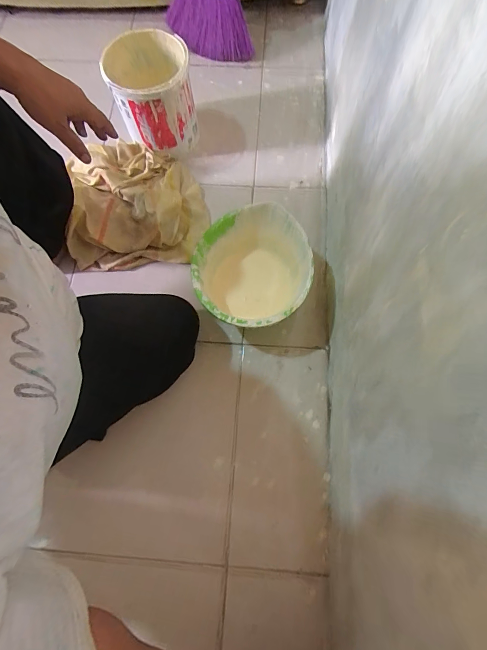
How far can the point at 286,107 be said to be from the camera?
3.042 ft

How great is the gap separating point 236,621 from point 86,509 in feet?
1.08

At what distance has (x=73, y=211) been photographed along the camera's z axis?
0.72m

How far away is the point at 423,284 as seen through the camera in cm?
32.0

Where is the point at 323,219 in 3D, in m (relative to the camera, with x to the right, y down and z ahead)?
(0.201, -0.264, 0.793)

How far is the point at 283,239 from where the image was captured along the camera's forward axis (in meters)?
0.67

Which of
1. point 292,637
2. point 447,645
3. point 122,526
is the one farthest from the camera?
point 122,526

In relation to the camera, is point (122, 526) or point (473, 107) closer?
point (473, 107)

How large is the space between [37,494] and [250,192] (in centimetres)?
76.8

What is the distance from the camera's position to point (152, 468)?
0.64m

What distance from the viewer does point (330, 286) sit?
71.2 centimetres

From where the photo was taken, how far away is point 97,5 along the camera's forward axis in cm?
100.2

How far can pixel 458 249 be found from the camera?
0.864ft

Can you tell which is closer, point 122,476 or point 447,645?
point 447,645

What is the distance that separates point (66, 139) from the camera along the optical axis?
42.8 cm

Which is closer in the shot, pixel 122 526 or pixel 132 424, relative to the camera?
pixel 122 526

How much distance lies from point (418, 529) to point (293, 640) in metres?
0.41

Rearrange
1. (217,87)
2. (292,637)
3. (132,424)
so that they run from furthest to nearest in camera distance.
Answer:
(217,87), (132,424), (292,637)

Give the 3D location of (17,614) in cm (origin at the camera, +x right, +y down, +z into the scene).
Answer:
(-14.4, 18.4, 20.2)

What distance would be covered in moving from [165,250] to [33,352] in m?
0.52

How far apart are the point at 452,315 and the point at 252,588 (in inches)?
22.54

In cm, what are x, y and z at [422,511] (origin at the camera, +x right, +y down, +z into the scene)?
(16.3, 17.0, 28.9)

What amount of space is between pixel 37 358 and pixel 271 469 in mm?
488
